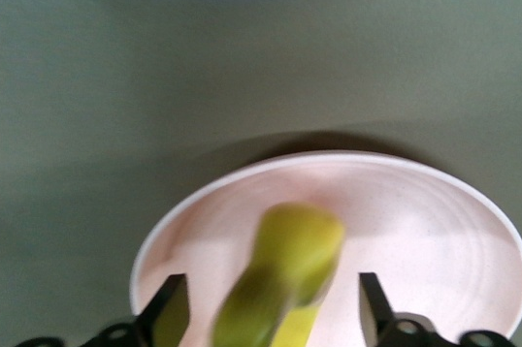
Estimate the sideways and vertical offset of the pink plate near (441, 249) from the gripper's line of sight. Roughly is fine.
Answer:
For a straight-on approach to the pink plate near (441, 249), shift the end effector 8 centimetres to the right and 1 centimetre up.
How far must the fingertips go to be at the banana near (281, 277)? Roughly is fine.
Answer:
Straight-line range from the fingertips to the banana near (281, 277): 2 centimetres.
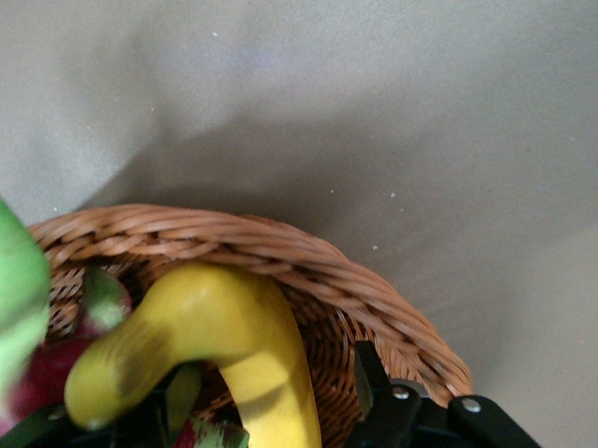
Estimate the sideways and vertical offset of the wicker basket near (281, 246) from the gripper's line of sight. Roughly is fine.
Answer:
For a straight-on approach to the wicker basket near (281, 246), shift the end effector 0 centimetres to the right and 6 centimetres up.
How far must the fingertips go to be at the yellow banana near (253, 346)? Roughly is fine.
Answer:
Straight-line range from the fingertips to the yellow banana near (253, 346): 3 centimetres.
